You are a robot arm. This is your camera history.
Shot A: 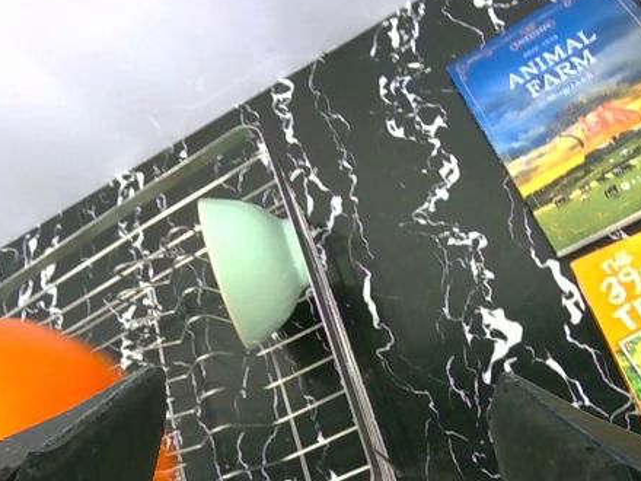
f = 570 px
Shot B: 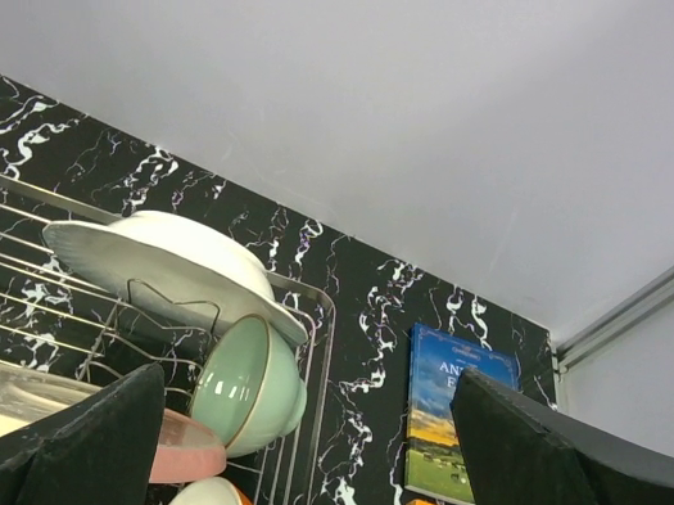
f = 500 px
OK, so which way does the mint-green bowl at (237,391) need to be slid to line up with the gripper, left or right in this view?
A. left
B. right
B.
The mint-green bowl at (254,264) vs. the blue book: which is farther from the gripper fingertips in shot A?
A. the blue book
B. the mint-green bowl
A.
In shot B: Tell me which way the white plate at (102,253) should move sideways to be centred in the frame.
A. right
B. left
A.
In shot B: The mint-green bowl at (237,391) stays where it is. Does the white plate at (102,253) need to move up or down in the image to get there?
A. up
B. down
B.
